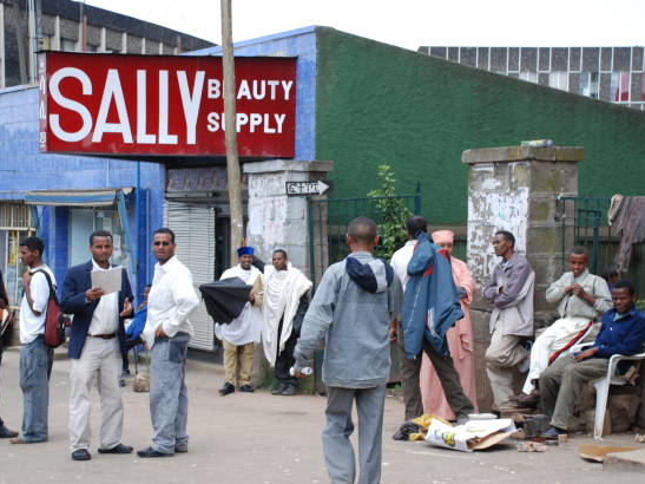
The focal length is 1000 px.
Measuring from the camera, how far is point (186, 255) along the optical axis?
14667mm

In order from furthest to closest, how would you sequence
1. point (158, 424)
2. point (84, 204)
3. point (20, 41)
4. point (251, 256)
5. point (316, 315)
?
point (20, 41), point (84, 204), point (251, 256), point (158, 424), point (316, 315)

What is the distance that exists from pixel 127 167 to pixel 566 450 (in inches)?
380

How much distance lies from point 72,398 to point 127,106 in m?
5.82

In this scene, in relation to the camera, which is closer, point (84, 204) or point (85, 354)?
point (85, 354)

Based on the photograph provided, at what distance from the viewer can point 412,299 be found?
8.20 m

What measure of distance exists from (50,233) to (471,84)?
804cm

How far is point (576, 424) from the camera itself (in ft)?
26.9

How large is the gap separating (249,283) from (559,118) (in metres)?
5.30

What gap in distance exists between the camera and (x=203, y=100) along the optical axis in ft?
42.3

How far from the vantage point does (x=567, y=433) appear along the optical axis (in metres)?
8.15

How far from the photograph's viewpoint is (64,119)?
1256 centimetres

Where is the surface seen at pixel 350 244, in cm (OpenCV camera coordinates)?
(18, 2, 640)

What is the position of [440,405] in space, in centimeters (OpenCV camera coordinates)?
(109, 150, 916)

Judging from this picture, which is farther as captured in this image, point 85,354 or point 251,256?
point 251,256

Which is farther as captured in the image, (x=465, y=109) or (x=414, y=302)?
(x=465, y=109)

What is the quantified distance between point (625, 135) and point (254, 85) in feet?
18.2

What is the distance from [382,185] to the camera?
12.0m

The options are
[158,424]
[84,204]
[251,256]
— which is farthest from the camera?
[84,204]

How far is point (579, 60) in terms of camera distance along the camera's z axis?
51010 mm

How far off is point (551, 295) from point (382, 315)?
2806 mm

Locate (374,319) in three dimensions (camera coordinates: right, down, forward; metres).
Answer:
(0.33, 0.48, 6.25)

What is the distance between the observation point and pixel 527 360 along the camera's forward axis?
902 cm
